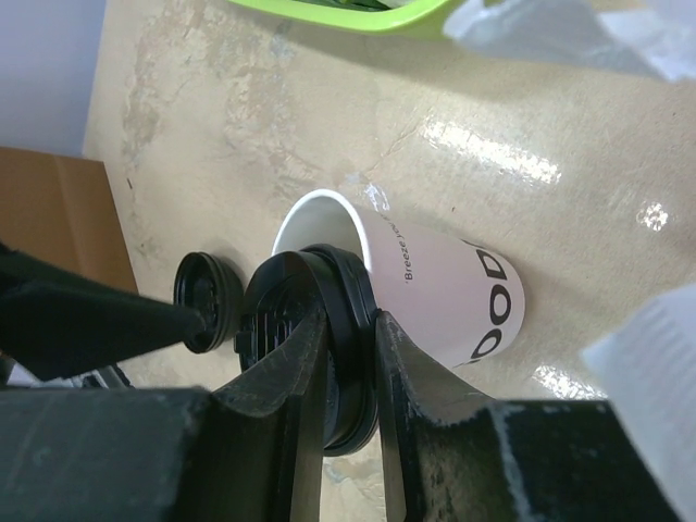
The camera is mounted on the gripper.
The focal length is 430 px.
What's the distance from my viewpoint to the point at [549, 271]? Measure in inches.
9.0 inches
What's the distance from my viewpoint to the loose black lid at [210, 300]? Measure in inches.
15.4 inches
What's the distance from my viewpoint to the point at [603, 77]? Measure in inches.
8.3 inches
